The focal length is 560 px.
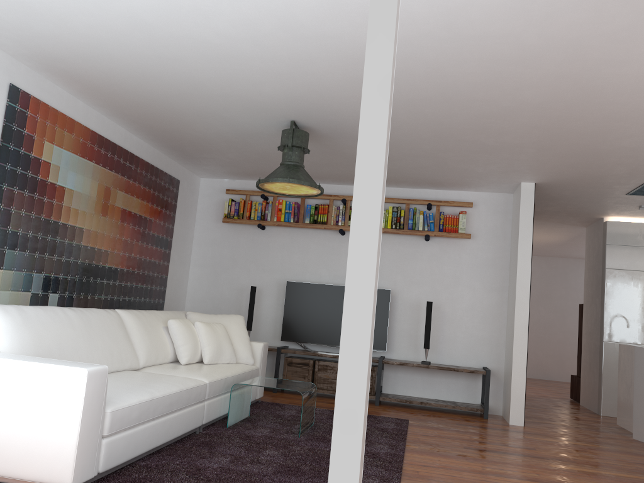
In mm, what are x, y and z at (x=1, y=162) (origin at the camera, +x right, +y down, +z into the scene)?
(-2202, -542, 3832)

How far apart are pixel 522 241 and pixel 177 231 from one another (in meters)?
3.89

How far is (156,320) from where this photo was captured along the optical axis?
182 inches

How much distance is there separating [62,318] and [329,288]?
350 centimetres

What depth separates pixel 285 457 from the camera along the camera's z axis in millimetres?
3525

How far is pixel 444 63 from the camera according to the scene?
11.1 ft

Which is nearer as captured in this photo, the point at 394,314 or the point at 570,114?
the point at 570,114

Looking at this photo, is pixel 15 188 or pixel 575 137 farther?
pixel 575 137

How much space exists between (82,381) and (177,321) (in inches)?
84.3

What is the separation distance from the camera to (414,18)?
9.51 ft

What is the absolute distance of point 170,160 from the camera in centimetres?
632

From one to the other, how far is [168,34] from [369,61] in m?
2.05

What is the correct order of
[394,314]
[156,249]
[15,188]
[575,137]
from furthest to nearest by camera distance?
[394,314] > [156,249] > [575,137] > [15,188]

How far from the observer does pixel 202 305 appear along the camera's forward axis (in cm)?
694

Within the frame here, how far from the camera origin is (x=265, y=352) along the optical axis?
5428mm

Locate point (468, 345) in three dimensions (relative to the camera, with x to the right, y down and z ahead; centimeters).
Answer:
(166, 118, 632)

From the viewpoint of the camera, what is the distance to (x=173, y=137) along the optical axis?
547 cm

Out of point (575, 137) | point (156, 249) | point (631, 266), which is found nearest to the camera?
point (575, 137)

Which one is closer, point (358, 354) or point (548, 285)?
point (358, 354)

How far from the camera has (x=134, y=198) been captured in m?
5.59

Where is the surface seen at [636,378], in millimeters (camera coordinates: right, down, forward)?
(3118, 1361, 5524)

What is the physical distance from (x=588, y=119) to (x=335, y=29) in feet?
6.92

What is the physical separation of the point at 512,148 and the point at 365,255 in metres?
3.66
